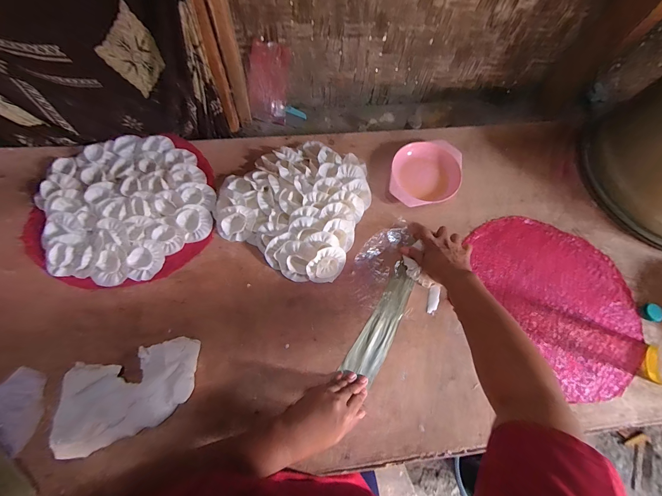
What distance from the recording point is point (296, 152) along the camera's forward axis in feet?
2.150

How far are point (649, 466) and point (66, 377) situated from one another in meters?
2.078

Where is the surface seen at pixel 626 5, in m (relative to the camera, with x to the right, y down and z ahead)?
(0.626, -0.513, 0.658)

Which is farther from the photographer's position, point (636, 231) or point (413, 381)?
point (636, 231)

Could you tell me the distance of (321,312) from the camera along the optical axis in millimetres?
551

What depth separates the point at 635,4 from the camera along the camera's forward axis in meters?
0.648

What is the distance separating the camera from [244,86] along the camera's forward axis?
72.9cm

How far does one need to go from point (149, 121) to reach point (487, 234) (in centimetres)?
74.3

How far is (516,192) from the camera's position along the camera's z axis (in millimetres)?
684

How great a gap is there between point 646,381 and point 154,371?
2.667ft

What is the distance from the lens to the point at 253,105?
2.560 feet

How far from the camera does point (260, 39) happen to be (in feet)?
2.213

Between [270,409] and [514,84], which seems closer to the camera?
[270,409]

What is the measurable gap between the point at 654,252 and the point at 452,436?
561 millimetres

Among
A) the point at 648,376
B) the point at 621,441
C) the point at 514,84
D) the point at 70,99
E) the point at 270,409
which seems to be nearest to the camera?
the point at 270,409

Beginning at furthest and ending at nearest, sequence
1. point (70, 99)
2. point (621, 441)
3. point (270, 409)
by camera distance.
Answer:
point (621, 441) → point (70, 99) → point (270, 409)

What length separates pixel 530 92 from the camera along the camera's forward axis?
33.69 inches

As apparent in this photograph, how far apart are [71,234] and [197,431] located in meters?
0.407

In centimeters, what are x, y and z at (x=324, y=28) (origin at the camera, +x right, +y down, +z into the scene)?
(-1.4, -47.6, 67.3)

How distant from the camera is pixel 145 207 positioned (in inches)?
23.14

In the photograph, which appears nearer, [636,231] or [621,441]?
[636,231]

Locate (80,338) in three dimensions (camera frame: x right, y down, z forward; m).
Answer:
(-0.395, 0.143, 0.491)

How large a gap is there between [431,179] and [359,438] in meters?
0.515
